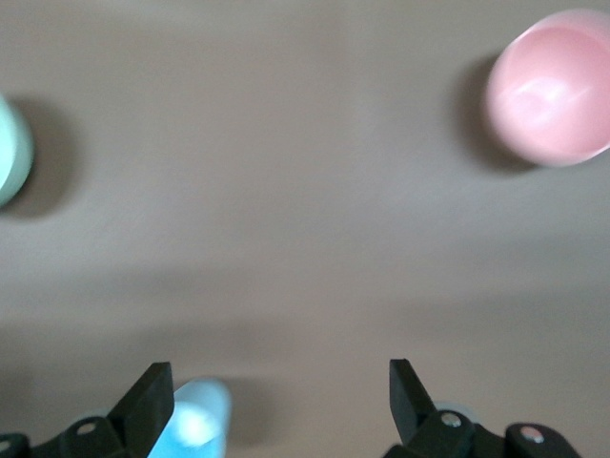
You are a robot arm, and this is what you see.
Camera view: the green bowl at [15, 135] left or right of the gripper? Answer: Left!
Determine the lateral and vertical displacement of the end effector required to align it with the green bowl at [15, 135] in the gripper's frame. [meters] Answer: You'd move 0.267 meters to the left and 0.128 meters up.
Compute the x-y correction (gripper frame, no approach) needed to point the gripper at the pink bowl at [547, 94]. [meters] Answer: Aligning the claw with the pink bowl at [547, 94] in gripper coordinates takes 0.263 meters to the right and 0.174 meters up.
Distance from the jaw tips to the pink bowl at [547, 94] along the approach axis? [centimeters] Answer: Around 23.6 centimeters to go.
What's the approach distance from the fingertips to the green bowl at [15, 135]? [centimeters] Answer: 20.6 centimeters along the approach axis.
